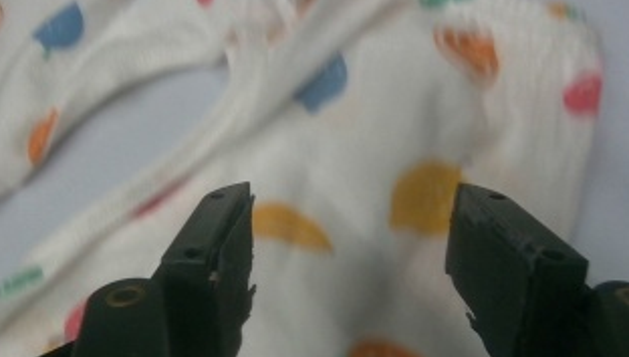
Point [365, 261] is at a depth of 15cm.
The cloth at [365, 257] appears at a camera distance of 15cm.
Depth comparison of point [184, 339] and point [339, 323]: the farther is point [339, 323].
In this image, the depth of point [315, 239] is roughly 15cm.
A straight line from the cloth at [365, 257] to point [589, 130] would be 9cm long.
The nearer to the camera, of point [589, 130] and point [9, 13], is point [589, 130].
